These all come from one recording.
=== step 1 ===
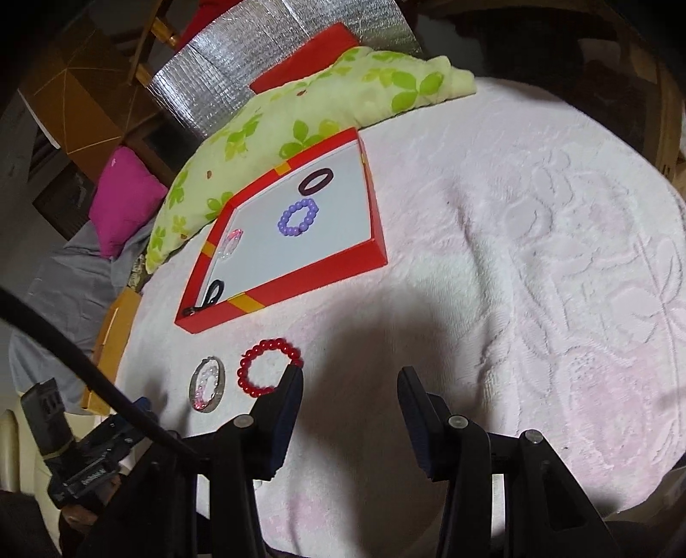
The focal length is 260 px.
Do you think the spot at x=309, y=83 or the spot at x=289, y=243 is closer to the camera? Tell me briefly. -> Pretty sure it's the spot at x=289, y=243.
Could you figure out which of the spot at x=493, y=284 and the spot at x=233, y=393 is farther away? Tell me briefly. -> That would be the spot at x=233, y=393.
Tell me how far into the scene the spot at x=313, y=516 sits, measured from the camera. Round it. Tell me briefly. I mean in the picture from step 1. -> The camera is 14 centimeters from the spot at x=313, y=516.
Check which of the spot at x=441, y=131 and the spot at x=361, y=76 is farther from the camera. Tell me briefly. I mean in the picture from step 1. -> It's the spot at x=361, y=76.
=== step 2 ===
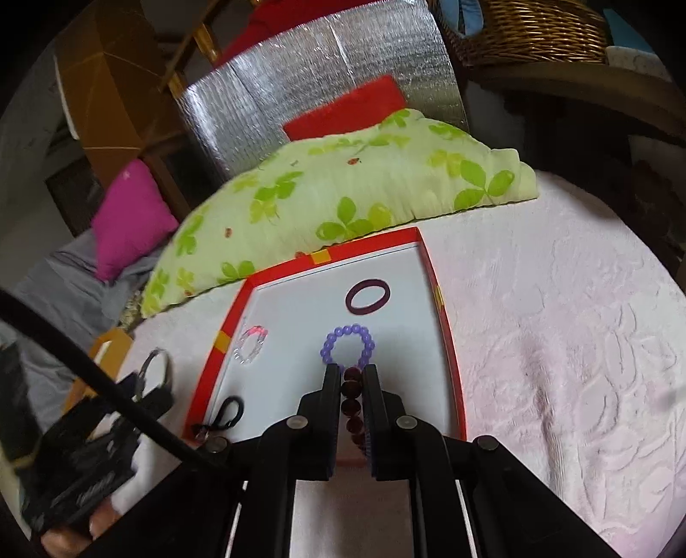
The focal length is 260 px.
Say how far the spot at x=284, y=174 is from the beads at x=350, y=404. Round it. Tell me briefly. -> Close to 47 centimeters.
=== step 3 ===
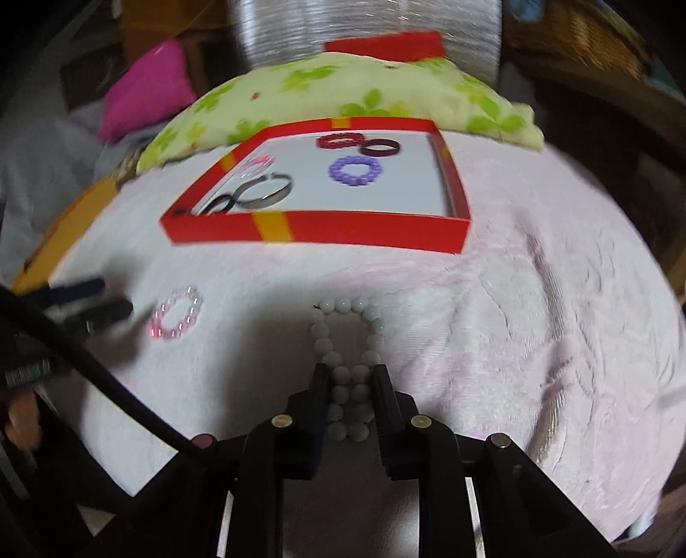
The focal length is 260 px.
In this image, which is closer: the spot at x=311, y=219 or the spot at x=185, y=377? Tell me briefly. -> That would be the spot at x=185, y=377.
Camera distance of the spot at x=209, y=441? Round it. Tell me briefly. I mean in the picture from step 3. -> The camera is 7 centimeters from the spot at x=209, y=441.
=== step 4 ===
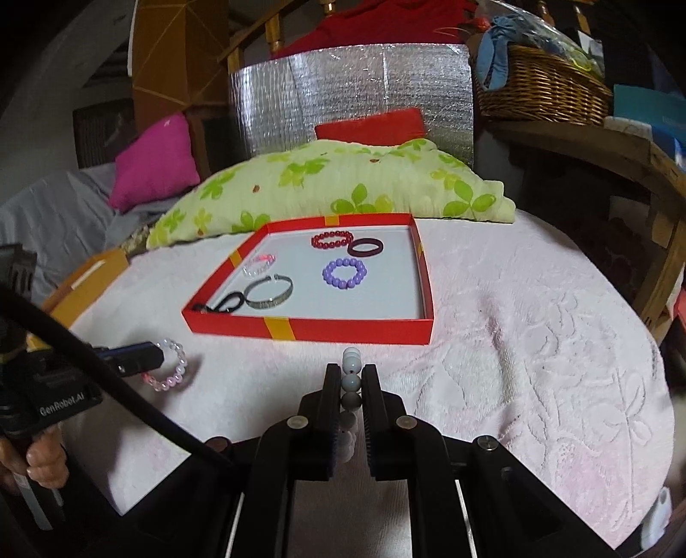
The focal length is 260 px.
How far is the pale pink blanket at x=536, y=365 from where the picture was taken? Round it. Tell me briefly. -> It's roughly 19 centimeters from the lens.
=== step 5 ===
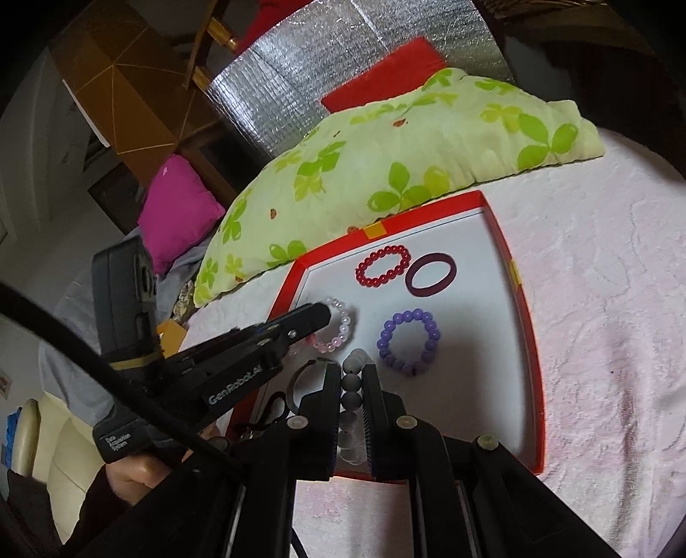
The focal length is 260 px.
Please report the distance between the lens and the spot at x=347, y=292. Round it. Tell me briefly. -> Depth: 30 centimeters.
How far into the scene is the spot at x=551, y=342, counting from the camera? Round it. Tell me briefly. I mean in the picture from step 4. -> That's 21 centimeters.
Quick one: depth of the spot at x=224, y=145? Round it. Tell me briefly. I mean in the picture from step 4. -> 94 centimeters.
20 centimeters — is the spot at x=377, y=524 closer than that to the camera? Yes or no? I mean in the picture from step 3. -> Yes
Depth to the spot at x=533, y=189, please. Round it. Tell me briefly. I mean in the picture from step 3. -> Somewhere near 24 centimeters.
